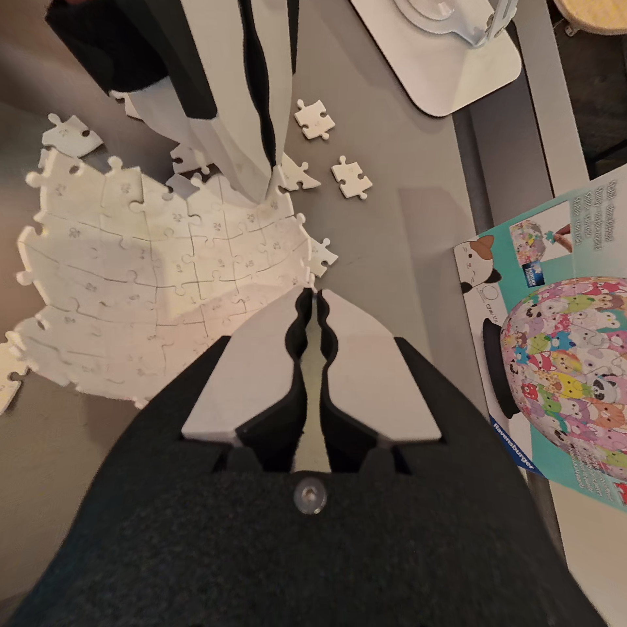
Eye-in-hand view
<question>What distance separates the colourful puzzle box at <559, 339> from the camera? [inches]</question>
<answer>Looks like 6.8 in.</answer>
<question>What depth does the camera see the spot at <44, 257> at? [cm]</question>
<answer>That's 11.6 cm.</answer>
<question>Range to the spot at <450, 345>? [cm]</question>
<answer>Approximately 23.3 cm.</answer>
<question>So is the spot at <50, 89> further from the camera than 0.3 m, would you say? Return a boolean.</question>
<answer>false</answer>
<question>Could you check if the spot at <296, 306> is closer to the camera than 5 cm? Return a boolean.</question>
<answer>false</answer>
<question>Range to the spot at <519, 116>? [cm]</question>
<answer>Close to 29.0 cm.</answer>
